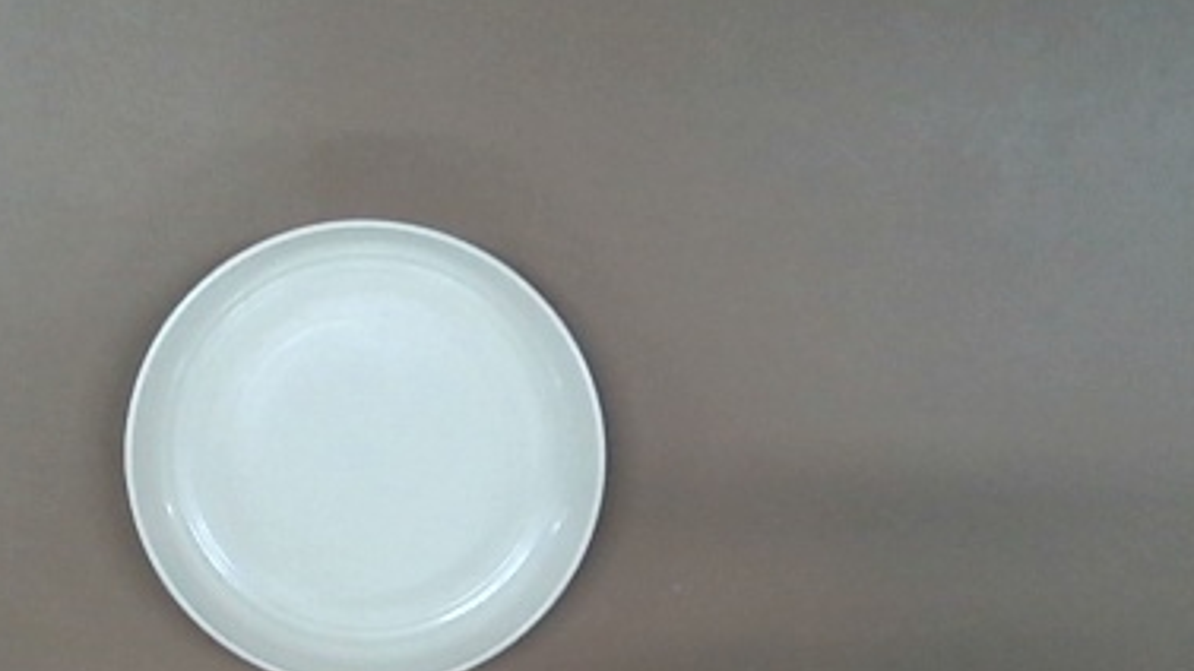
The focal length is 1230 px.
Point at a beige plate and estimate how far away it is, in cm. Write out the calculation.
Location: (365, 457)
Edge pixels: (125, 457), (606, 457)
Span in pixels = 606 - 125 = 481 px
Real span ≈ 19.9 cm
Depth = focal length · real span / span in pixels = 1230 · 19.9 / 481 = 50.9 cm
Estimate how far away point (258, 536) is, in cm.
53.3
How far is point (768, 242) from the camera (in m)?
0.514
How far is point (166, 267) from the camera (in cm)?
51.5
